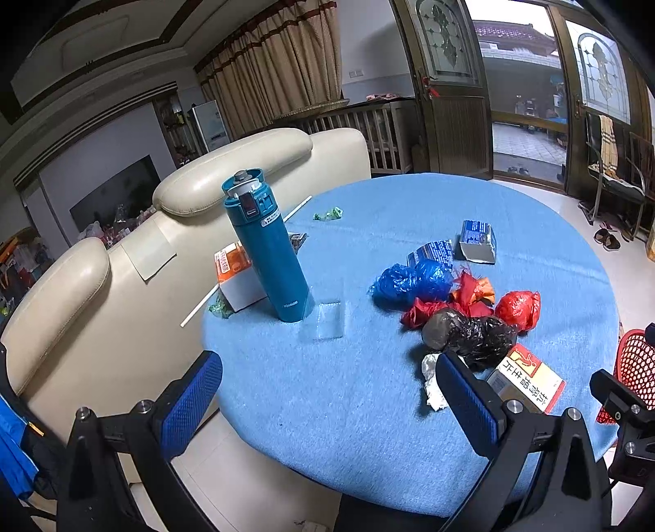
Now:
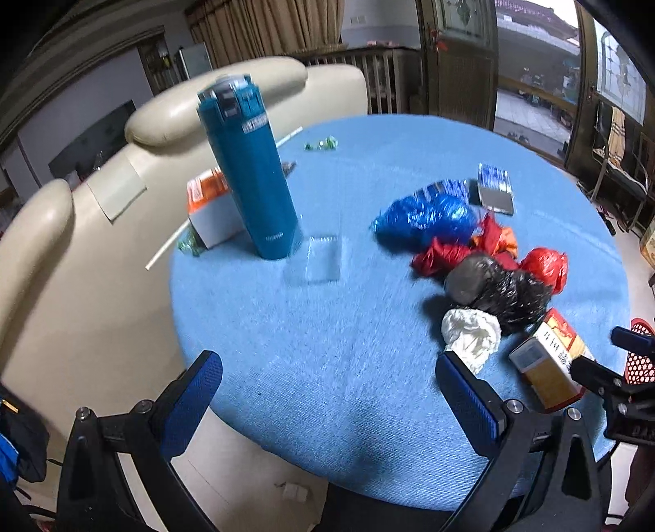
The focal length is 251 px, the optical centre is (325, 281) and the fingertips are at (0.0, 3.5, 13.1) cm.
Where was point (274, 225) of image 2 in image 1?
[290, 295]
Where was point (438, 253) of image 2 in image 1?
[420, 310]
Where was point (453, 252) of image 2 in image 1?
[431, 308]
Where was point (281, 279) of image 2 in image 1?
[297, 338]
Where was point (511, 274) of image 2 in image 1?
[477, 321]
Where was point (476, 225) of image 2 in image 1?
[452, 282]
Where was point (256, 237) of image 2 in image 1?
[276, 305]
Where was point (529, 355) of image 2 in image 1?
[496, 384]
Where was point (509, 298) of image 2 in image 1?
[474, 341]
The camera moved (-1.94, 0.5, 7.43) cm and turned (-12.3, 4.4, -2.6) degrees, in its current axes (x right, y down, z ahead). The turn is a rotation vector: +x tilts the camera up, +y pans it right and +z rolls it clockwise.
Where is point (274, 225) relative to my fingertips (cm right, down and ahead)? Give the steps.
Same point in image 1: (290, 295)
Lens distortion: too large to triangulate
Depth by eye ≈ 27.4 cm
Right of the camera ≈ -5.7 cm
Down from the camera ≈ -6.3 cm
Offset = (right, down, depth) - fingertips = (-5.7, -6.3, 27.4) - (0.0, 3.5, 13.1) = (-5.7, -9.8, 14.3) cm
Would closing now pinch that exact spot? no
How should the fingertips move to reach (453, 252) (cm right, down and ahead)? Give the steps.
Same point in image 1: (431, 308)
Lens distortion: too large to triangulate
Depth by eye ≈ 23.0 cm
Right of the camera ≈ 12.9 cm
Down from the camera ≈ -2.9 cm
Offset = (right, down, depth) - fingertips = (12.9, -2.9, 23.0) - (0.0, 3.5, 13.1) = (12.9, -6.4, 9.9) cm
Would closing now pinch that exact spot? no
